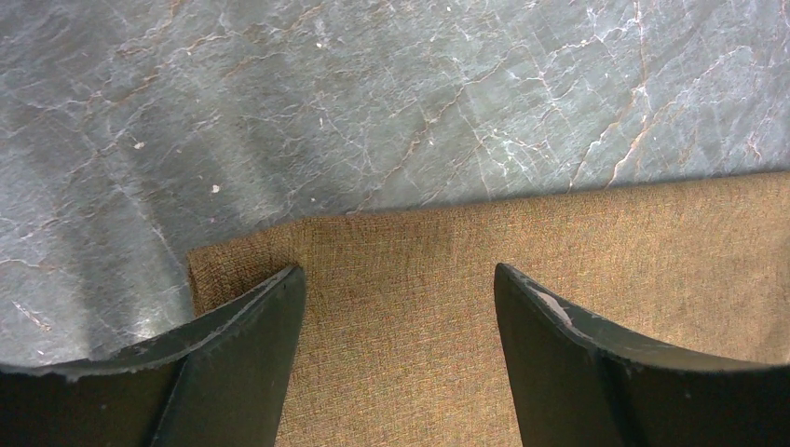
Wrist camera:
Q: From the camera, how far is the cloth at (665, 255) in centimeters? Answer in JSON.
A: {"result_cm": 23.9}
Q: How far laterally do the gripper fingers have to travel to be aligned with the cloth in centimeters? Answer in JSON. Count right as positive.
A: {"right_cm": 16.0}
